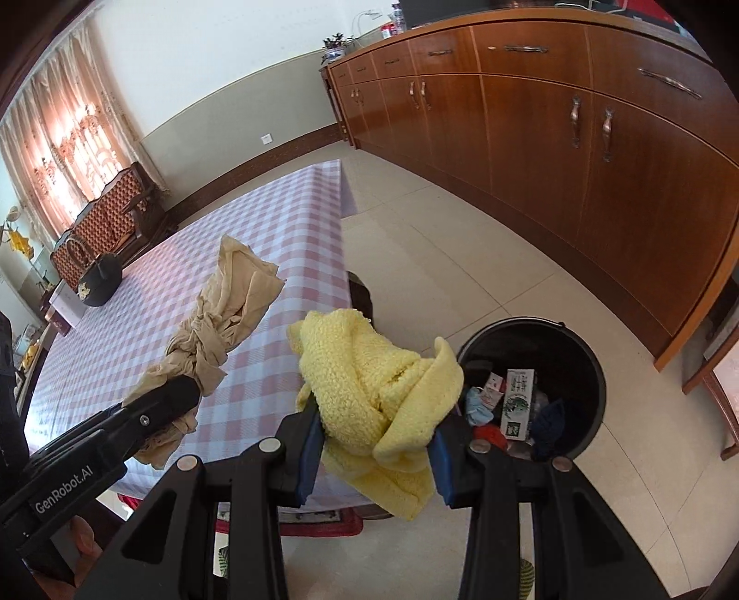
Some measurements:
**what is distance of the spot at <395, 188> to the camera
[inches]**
The distance from the camera to the spot at <395, 188> comes out to 51.8 in.

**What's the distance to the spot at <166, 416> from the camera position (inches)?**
The z-distance from the camera to the spot at <166, 416> is 4.0 in.

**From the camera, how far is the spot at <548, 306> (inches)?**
The camera depth at the spot at <548, 306> is 26.6 in.

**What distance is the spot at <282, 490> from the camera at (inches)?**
The distance from the camera to the spot at <282, 490> comes out to 2.4 in.

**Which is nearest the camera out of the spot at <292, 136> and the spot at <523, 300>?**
Of the spot at <523, 300> and the spot at <292, 136>, the one nearer the lens is the spot at <523, 300>.

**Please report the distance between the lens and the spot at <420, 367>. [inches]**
The camera is separated from the spot at <420, 367> by 3.8 in.

